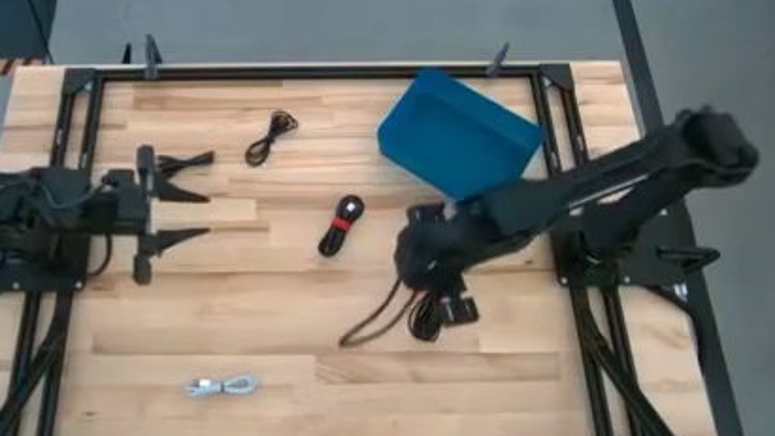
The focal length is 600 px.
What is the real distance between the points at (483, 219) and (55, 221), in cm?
51.4
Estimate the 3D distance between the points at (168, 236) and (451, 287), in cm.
39.5
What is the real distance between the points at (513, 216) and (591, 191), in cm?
8.8
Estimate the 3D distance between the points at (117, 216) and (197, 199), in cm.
12.7
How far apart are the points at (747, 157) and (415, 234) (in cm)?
37.5
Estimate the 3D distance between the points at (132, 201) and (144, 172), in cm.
9.4
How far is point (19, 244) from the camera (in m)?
0.884
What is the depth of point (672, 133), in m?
0.663
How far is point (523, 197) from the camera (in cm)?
70.5
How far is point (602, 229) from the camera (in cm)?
88.5
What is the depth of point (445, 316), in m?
0.819
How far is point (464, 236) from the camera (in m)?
0.736
